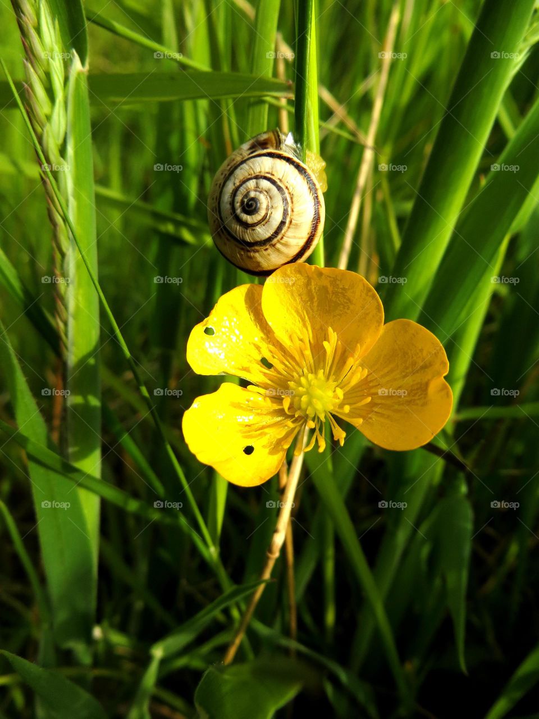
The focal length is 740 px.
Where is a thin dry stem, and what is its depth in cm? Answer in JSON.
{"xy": [270, 551], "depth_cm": 7.1}
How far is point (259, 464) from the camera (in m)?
0.068
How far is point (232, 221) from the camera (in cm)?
6.8
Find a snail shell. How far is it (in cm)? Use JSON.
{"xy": [265, 206], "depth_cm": 6.7}
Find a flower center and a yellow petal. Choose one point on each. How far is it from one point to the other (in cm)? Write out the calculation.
Flower center: at (315, 395), depth: about 7.2 cm
Yellow petal: at (402, 388), depth: about 7.1 cm
Offset across the image: about 0.8 cm
Depth offset = 7.2 - 7.1 = 0.1 cm
Total distance = sqrt(offset across the image^2 + depth offset^2) = sqrt(0.8^2 + 0.1^2) = 0.8 cm
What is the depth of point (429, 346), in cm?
6.7
